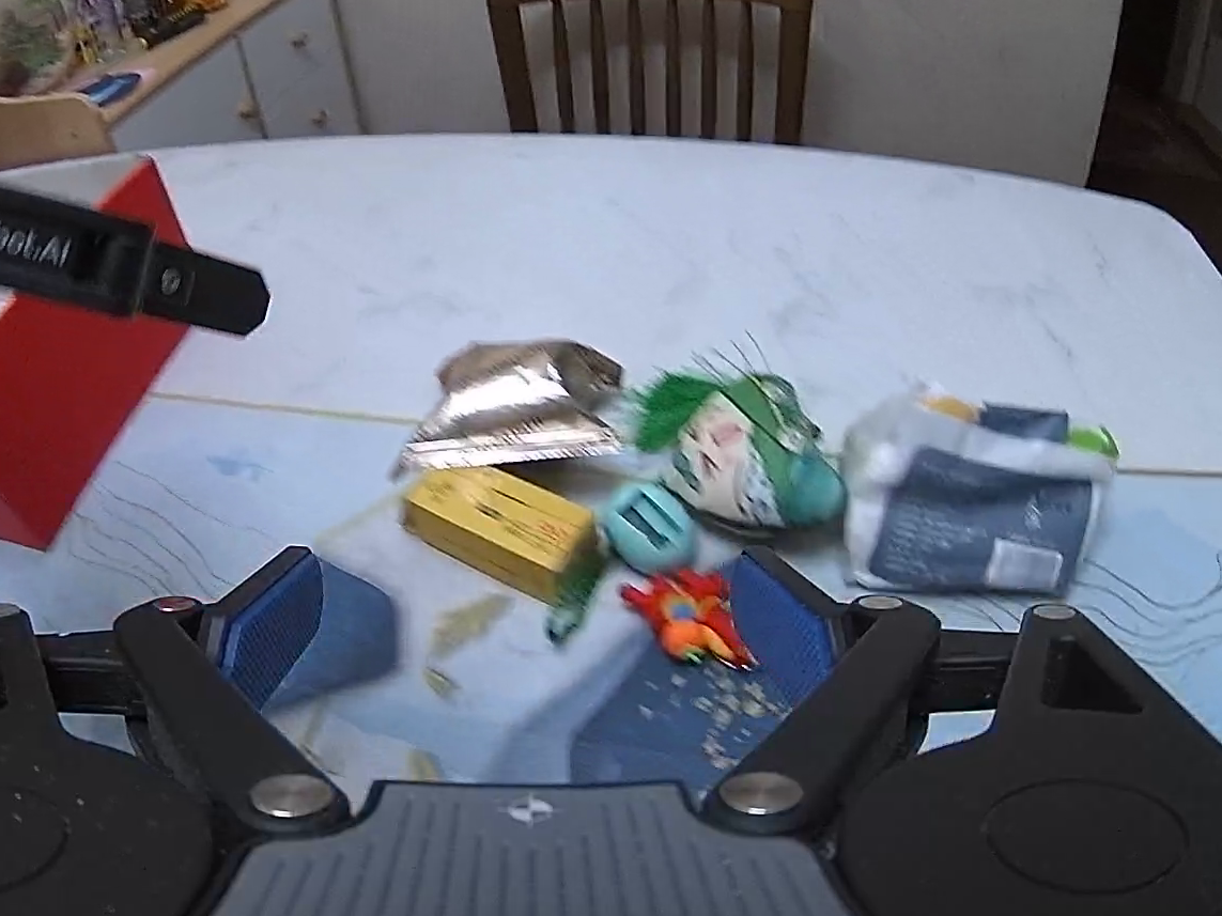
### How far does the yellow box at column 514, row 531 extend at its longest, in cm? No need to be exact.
At full length, the yellow box at column 514, row 531 measures close to 8 centimeters.

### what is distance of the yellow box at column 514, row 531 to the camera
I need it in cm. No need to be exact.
In this image, the depth of the yellow box at column 514, row 531 is roughly 30 centimeters.

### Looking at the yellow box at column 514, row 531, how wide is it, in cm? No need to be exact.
The yellow box at column 514, row 531 is roughly 4 centimeters across.

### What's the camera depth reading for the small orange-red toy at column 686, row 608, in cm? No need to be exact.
In camera coordinates, the small orange-red toy at column 686, row 608 has a depth of 28 centimeters.

